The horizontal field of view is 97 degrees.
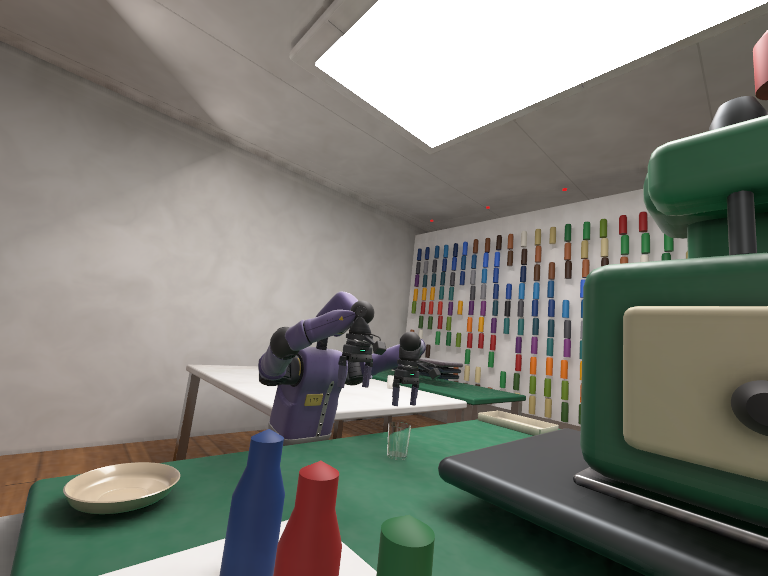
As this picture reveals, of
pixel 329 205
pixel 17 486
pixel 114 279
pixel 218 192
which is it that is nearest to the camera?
pixel 17 486

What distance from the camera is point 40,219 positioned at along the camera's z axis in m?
2.655

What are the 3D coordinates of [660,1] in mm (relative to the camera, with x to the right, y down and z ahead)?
(1353, -1402, 1675)

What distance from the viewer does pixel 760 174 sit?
61.4 cm

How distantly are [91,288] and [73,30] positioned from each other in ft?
6.144

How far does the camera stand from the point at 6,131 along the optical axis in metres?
2.551

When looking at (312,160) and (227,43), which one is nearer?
(227,43)

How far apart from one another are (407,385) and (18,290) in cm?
308.4

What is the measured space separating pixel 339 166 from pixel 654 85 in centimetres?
282.1

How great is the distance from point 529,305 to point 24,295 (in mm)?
4522

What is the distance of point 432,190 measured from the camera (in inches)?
167.30

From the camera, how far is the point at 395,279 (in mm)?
5248

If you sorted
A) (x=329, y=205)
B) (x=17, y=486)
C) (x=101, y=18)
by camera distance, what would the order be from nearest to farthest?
1. (x=17, y=486)
2. (x=101, y=18)
3. (x=329, y=205)

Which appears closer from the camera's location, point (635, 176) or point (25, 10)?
point (25, 10)

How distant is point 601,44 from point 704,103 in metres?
1.152

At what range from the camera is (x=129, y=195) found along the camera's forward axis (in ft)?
9.978

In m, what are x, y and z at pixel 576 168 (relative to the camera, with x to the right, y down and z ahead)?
(1.922, -1.193, 3.419)

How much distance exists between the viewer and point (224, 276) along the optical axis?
355.9cm

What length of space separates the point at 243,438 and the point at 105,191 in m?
2.569

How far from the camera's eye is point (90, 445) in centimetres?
280.2

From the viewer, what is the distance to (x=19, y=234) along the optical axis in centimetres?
257.6

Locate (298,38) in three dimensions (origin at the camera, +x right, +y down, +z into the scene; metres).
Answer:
(-0.561, -1.638, 2.249)

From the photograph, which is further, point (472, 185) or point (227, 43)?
point (472, 185)
